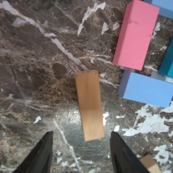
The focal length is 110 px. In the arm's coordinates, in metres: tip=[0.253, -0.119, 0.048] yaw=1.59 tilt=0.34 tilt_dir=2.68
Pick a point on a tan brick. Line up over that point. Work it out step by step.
Tan brick: at (89, 104)
Where the gripper would land: (76, 115)
Error right in the image: about 0.011 m
Error up in the image: about 0.020 m
Image right, in the arm's axes = (cos(yaw), sin(yaw)) = (cos(1.59), sin(1.59)) = (-0.019, 1.000)
Image up, in the arm's axes = (-sin(yaw), cos(yaw)) = (-1.000, -0.019)
Move = error right * image right + error up * image up = 0.011 * (-0.019, 1.000) + 0.020 * (-1.000, -0.019) = (-0.020, 0.011) m
Goal = tip + move = (0.253, -0.119) + (-0.020, 0.011) = (0.233, -0.108) m
Length of the move = sqrt((-0.020)^2 + 0.011^2) = 0.023 m
Lined up before the move (within 0.02 m)? 0.023 >= 0.02, so no
